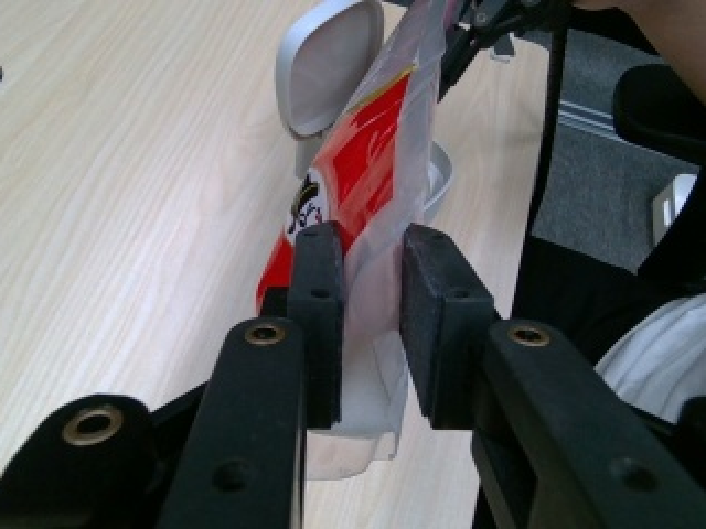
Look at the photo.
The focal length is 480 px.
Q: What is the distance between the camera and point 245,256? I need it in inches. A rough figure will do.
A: I'd estimate 15in.
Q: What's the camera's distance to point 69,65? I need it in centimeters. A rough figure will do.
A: Close to 44cm.
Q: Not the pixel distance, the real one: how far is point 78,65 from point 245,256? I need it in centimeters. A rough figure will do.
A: I'd say 26cm.
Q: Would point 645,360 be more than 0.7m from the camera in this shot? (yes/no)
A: No
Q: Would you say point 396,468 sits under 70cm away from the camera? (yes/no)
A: Yes
